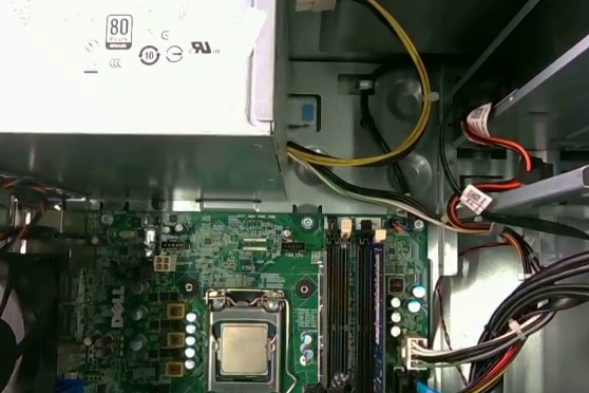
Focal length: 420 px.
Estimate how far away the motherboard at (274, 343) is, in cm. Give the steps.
Physical size ≈ 20.6 cm
Edge pixels: (83, 345), (406, 342)
Size in pixels = √((406 - 83)² + (345 - 342)²) = 323 px
Depth = focal length · physical size / size in pixels = 420 · 20.6 / 323 = 26.8 cm
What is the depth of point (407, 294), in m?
0.268
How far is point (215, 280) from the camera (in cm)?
27.2
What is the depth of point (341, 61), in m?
0.290
